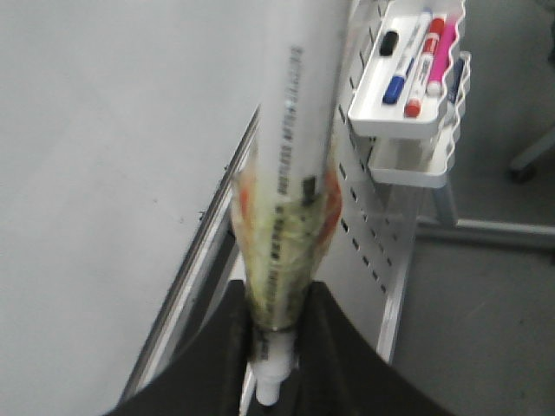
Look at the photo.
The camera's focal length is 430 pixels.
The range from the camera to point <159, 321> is 218 millimetres.
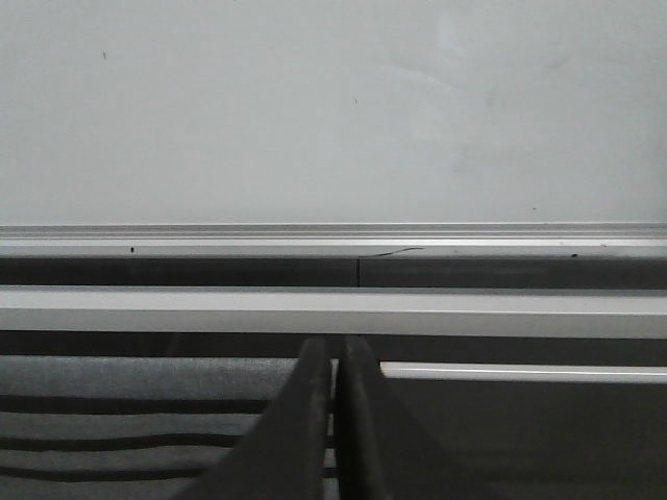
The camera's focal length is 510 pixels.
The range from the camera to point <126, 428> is 356 millimetres.
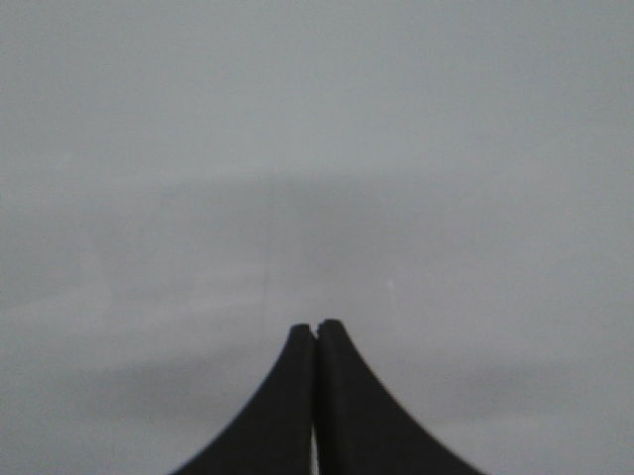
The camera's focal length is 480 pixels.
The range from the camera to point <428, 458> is 65 millimetres.
